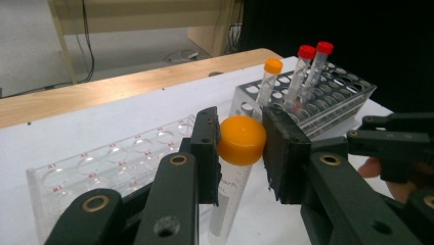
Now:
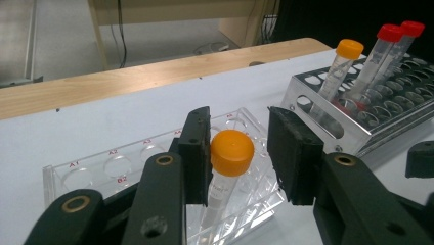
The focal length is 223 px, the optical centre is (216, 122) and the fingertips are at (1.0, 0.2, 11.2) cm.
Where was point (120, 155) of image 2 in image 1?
[90, 157]
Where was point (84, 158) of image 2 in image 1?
[60, 161]
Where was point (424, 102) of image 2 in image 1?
[337, 104]
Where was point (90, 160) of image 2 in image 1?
[65, 162]
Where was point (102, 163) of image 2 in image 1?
[76, 164]
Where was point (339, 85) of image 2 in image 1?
[270, 93]
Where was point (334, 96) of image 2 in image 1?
[268, 102]
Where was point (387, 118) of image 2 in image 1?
[306, 118]
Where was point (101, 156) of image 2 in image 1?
[75, 159]
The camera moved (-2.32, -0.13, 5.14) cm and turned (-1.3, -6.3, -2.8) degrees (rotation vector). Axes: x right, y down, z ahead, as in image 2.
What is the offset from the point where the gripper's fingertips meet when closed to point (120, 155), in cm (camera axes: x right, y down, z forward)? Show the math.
In image 1: (90, 157)
Lens distortion: small
Without the rotation = (90, 157) rotated by (1.3, 6.3, 2.8) degrees = (120, 145)
Parallax in y = 145 − 155 = -10 px
Pixels from centre = 145 − 122 = 23 px
Depth = (focal length × move down − pixels from centre × move ahead) ÷ parallax = (223 × (-0.13) − 23 × 5.14) ÷ (-10) = (-28.99 − 118.22) ÷ (-10) = -147.21 ÷ (-10) = 14.7 cm
Right of the camera = (x − centre x) × depth ÷ focal length = (120 − 216) × 14.7 ÷ 223 = -6.3 cm
Down from the camera = (y − centre y) × depth ÷ focal length = (155 − 122) × 14.7 ÷ 223 = 2.2 cm
From the fingertips = (right, down, depth) − fingertips = (-6.3, 2.2, 14.7) − (1.0, 0.2, 11.2) = (-7.3, 2.0, 3.5) cm
Would closing now pinch that exact spot? no
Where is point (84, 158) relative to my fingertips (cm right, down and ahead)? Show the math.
In image 1: (60, 161)
Lens distortion: small
Without the rotation = (60, 161) rotated by (1.3, 6.3, 2.8) degrees = (93, 147)
Parallax in y = 147 − 158 = -11 px
Pixels from centre = 147 − 122 = 25 px
Depth = (focal length × move down − pixels from centre × move ahead) ÷ parallax = (223 × (-0.13) − 25 × 5.14) ÷ (-11) = (-28.99 − 128.5) ÷ (-11) = -157.49 ÷ (-11) = 14.3 cm
Right of the camera = (x − centre x) × depth ÷ focal length = (84 − 216) × 14.3 ÷ 223 = -8.5 cm
Down from the camera = (y − centre y) × depth ÷ focal length = (158 − 122) × 14.3 ÷ 223 = 2.3 cm
From the fingertips = (right, down, depth) − fingertips = (-8.5, 2.3, 14.3) − (1.0, 0.2, 11.2) = (-9.5, 2.1, 3.1) cm
Would closing now pinch that exact spot? no
